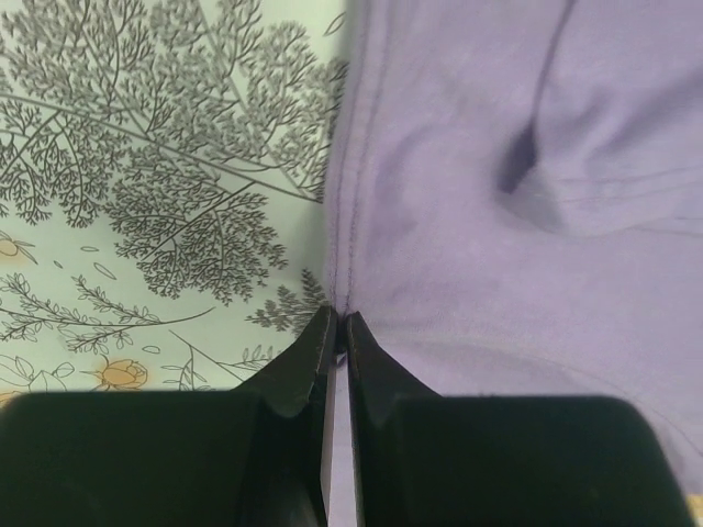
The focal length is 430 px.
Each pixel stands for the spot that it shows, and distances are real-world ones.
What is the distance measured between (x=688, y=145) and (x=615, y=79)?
1.30 inches

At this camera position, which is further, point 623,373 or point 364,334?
point 623,373

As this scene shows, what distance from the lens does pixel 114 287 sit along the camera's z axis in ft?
0.530

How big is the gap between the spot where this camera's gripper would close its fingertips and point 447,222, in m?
0.051

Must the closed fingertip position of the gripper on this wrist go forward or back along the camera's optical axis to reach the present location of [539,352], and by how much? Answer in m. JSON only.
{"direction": "forward", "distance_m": 0.031}

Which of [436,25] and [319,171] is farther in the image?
[319,171]

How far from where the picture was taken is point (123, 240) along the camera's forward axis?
0.499ft

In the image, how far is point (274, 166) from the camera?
14.2 centimetres

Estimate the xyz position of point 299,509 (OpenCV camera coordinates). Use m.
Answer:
(-0.007, 0.041, 0.073)

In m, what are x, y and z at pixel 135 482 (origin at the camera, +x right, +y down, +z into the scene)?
(-0.014, 0.015, 0.030)

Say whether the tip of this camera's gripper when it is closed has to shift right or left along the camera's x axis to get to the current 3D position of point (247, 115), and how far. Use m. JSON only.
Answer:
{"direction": "left", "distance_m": 0.028}

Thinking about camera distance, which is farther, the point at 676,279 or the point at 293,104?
the point at 676,279

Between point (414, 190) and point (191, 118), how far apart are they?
2.95 inches

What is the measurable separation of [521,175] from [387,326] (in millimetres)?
74

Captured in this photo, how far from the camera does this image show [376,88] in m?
0.129

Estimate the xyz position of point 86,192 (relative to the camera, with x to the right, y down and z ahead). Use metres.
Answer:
(-0.086, -0.025, 0.143)

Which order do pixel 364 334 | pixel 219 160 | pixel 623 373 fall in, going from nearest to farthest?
pixel 364 334 → pixel 219 160 → pixel 623 373

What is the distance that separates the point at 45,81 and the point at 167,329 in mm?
94

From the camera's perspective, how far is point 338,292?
0.162m

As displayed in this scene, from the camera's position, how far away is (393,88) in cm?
13.0

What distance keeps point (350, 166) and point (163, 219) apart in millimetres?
67

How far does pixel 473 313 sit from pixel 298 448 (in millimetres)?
120

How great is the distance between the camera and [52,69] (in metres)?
0.124

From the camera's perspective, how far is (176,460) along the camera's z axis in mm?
31

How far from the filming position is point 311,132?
137 mm

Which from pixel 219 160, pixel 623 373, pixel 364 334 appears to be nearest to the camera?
pixel 364 334

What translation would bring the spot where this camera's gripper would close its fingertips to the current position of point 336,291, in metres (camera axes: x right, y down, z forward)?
(-0.001, -0.009, 0.013)
